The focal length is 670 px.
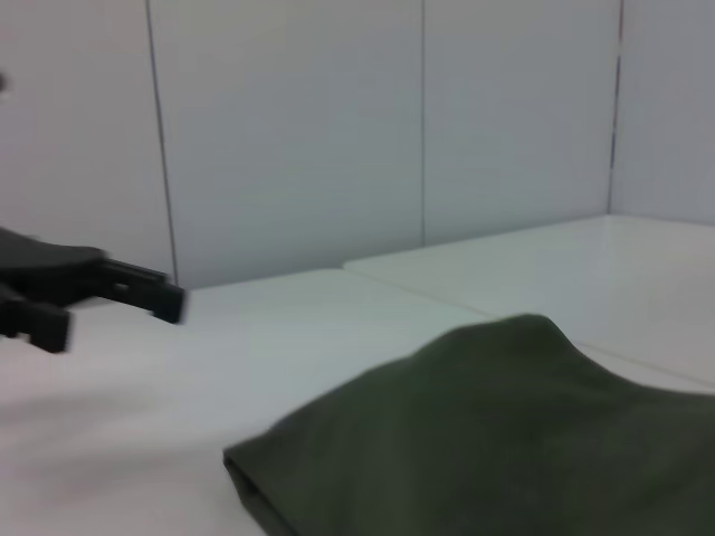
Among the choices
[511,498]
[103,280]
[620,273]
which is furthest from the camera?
[620,273]

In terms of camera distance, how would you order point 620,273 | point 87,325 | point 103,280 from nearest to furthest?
point 103,280, point 87,325, point 620,273

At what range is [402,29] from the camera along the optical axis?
3.168 feet

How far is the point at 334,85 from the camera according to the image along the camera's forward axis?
931mm

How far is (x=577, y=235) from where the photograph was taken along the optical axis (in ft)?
3.587

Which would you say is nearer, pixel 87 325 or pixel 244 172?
pixel 87 325

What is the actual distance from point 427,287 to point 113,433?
427 millimetres

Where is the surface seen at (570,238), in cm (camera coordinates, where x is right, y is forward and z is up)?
(32.2, 106.3, 4.8)

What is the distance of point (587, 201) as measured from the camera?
1.233 metres

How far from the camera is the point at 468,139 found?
106.8 cm

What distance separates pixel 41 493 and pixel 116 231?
489 mm

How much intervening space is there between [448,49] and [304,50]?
0.779 feet

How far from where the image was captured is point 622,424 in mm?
440

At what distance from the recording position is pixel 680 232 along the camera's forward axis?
1081 mm

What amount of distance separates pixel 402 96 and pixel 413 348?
1.685 feet

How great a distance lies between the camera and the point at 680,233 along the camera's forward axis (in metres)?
1.071

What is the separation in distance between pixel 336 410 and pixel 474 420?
93 mm

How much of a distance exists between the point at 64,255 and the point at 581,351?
0.402 meters

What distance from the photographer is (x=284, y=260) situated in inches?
37.43

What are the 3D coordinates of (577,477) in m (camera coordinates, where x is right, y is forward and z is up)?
(0.117, 0.377, -0.115)

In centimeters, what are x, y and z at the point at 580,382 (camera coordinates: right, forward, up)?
(16.0, 50.5, -8.4)

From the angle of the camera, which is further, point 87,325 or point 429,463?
point 87,325

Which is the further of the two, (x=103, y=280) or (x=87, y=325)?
(x=87, y=325)
